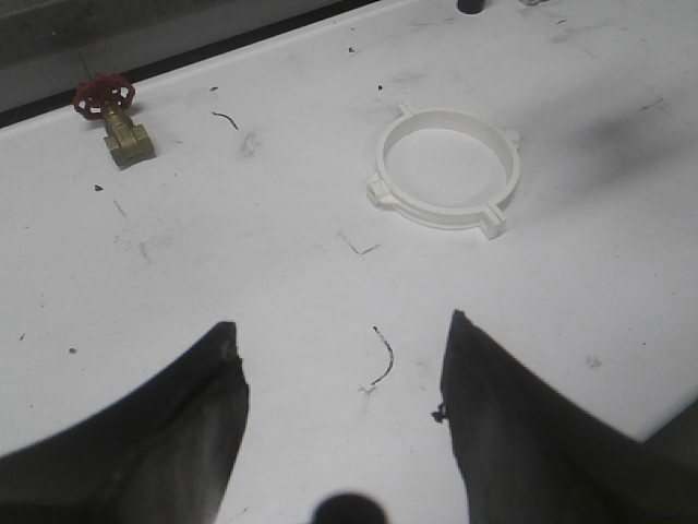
<question>Tell me: the spot at pixel (239, 467) or the spot at pixel (354, 137), which is nearer the camera?</question>
<answer>It looks like the spot at pixel (239, 467) is nearer.</answer>
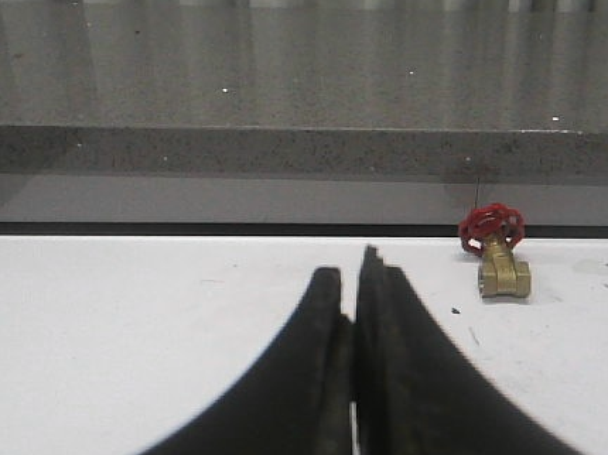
<question>Tell me: the spot at pixel (217, 187) or the spot at pixel (299, 3), which is nearer the camera?</question>
<answer>It looks like the spot at pixel (217, 187) is nearer.</answer>
